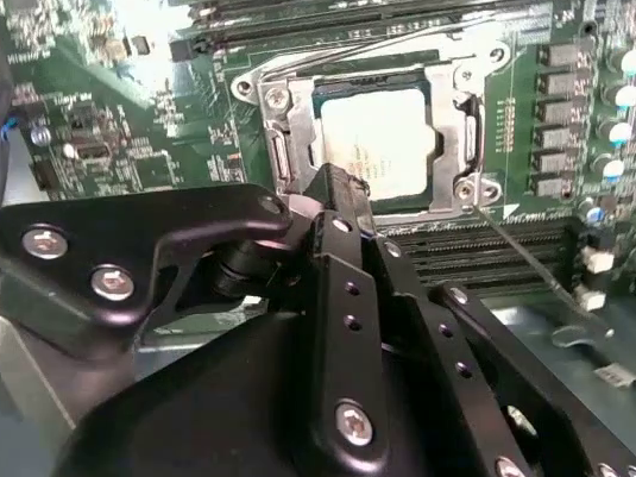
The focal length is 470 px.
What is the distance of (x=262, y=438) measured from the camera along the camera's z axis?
0.208 ft

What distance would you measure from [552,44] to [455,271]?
0.334ft

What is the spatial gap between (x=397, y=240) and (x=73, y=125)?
14.5 cm

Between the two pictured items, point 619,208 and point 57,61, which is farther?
point 619,208

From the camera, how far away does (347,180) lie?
0.16 m

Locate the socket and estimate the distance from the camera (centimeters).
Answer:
(454, 88), 17.3 centimeters

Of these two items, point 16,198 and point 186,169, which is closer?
point 186,169

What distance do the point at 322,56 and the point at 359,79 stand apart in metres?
0.02

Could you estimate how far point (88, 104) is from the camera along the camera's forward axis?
18.2cm

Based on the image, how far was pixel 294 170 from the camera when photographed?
19.0 cm

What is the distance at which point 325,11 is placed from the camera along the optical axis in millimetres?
162

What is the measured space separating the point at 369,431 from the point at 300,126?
0.14 metres

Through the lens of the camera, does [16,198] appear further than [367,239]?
Yes

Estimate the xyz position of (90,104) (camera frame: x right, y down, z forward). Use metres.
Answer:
(-0.091, -0.054, 0.182)

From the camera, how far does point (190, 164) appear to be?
19.5cm

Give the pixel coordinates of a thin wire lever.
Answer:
(531, 256)

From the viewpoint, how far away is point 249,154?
192 millimetres

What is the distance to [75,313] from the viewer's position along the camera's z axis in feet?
0.21

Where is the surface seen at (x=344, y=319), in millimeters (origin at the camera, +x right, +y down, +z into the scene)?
(5, 14, 83)
